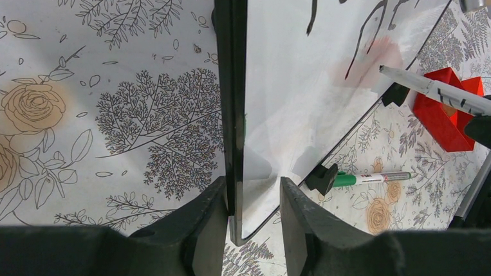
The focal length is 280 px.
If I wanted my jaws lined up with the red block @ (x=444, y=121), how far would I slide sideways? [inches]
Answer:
9.2 to the right
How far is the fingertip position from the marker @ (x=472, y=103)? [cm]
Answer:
12.3
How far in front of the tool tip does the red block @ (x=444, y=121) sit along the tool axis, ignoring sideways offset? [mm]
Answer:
163
